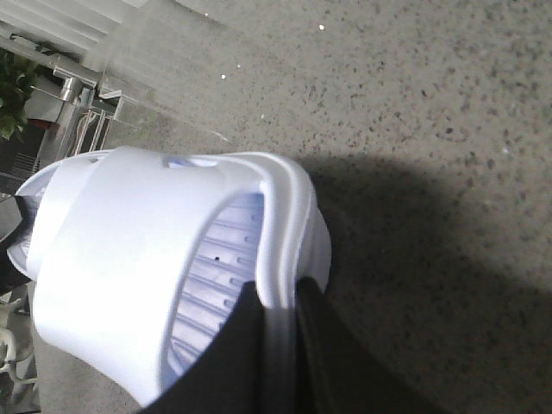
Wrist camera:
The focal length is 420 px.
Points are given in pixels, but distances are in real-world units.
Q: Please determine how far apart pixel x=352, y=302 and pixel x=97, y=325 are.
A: Best guess: 102 mm.
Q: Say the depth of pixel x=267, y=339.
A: It's roughly 89 mm from the lens.
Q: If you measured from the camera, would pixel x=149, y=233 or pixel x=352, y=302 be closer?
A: The closer one is pixel x=149, y=233.
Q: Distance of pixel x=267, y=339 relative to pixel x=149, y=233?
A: Around 66 mm.
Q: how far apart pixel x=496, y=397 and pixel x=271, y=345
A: It comes to 88 mm.
